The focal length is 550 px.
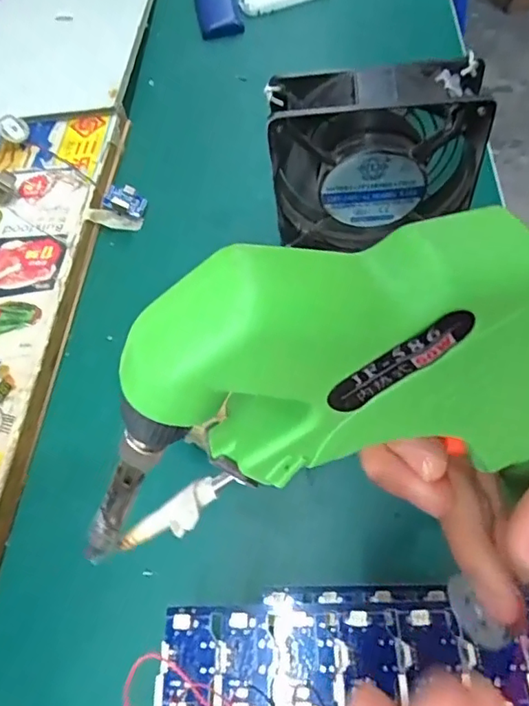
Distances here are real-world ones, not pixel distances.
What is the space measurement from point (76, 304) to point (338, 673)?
0.274 metres

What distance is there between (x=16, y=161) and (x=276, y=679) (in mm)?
419

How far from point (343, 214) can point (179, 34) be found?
33.3cm

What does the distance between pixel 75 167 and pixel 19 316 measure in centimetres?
13.7

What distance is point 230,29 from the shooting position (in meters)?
0.543

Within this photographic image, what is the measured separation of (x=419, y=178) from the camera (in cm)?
32.4

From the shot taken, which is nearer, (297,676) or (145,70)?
(297,676)

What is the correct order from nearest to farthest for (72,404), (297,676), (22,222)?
(297,676)
(72,404)
(22,222)

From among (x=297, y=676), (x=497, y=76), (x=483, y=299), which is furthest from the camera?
(x=497, y=76)

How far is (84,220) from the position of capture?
1.314 ft

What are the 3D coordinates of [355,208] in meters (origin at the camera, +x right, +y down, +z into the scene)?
(0.057, -0.092, 0.346)

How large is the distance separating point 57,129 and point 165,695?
1.393ft

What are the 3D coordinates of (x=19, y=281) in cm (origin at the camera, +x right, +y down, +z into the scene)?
(-17.1, -5.0, 37.3)

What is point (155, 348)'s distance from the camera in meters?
0.119

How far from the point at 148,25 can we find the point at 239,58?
0.359ft

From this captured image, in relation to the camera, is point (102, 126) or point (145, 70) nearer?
point (102, 126)

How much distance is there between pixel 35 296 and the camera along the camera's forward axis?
1.199 ft

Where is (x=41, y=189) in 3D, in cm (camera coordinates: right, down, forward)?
(-17.6, -13.0, 41.9)

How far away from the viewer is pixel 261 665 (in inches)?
9.04

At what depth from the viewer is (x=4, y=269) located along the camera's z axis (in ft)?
1.248

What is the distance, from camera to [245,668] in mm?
229

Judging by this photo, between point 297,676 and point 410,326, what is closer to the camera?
point 410,326

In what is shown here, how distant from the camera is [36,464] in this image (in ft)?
1.063
